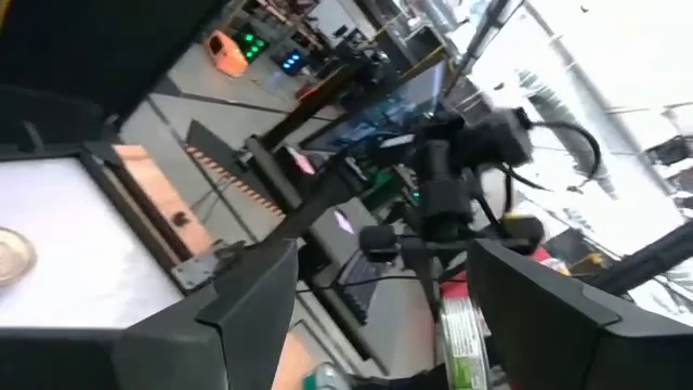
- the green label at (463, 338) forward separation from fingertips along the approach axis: 0.169 m
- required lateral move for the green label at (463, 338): right
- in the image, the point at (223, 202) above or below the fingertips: above
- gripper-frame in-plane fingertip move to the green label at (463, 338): right: 0.098 m / down: 0.182 m
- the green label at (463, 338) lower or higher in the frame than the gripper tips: lower
